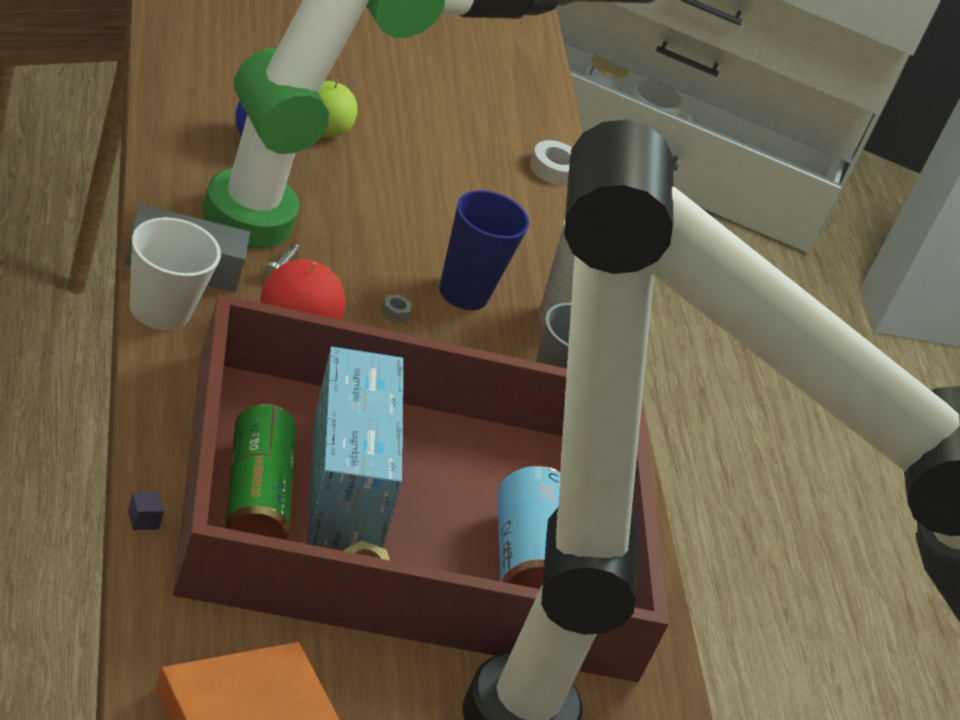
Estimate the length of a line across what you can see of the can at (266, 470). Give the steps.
Actual span ≈ 5.1 cm
Edge pixels: (231, 467), (292, 473)
Apparent span = √((292 - 231)² + (473 - 467)²) = 61 px
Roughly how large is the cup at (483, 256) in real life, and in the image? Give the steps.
Actual span ≈ 11.6 cm
Edge pixels: (472, 309), (497, 193)
Apparent span = √((497 - 472)² + (309 - 193)²) = 119 px
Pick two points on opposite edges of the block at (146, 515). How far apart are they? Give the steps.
Actual span ≈ 3.1 cm
Edge pixels: (146, 492), (146, 529)
Apparent span = 529 - 492 = 37 px
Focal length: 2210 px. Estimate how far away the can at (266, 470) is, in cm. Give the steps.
Distance = focal length × actual span / apparent span = 2210 × 5.1 / 61 = 184.8 cm
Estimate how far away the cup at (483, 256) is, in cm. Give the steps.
Distance = focal length × actual span / apparent span = 2210 × 11.6 / 119 = 215.4 cm
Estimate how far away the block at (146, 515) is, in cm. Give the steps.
Distance = focal length × actual span / apparent span = 2210 × 3.1 / 37 = 185.2 cm
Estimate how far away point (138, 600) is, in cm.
177.1
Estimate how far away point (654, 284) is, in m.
3.759
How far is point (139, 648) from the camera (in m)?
1.735
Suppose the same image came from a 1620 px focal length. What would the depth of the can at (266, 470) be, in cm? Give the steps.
Distance = focal length × actual span / apparent span = 1620 × 5.1 / 61 = 135.4 cm
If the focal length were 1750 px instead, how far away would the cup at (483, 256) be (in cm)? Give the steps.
Distance = focal length × actual span / apparent span = 1750 × 11.6 / 119 = 170.6 cm
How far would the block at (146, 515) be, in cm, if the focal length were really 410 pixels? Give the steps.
Distance = focal length × actual span / apparent span = 410 × 3.1 / 37 = 34.4 cm
